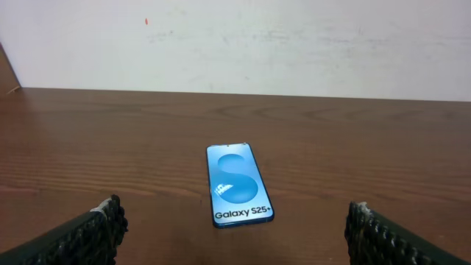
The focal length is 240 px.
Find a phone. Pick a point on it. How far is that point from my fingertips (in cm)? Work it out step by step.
Where the fingertips would meet: at (235, 217), depth ≈ 9.5 cm
Phone: at (241, 203), depth ≈ 30.0 cm
Forward = object depth - fingertip depth = 30.0 - 9.5 = 20.5 cm
Right of the fingertips ≈ 0.5 cm
Down from the fingertips ≈ 5.5 cm
Straight-line distance = sqrt(forward^2 + right^2 + down^2) = sqrt(20.5^2 + 0.5^2 + 5.5^2) = 21.2 cm
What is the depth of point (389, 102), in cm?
59.9
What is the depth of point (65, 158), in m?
0.377
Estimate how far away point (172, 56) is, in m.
0.569
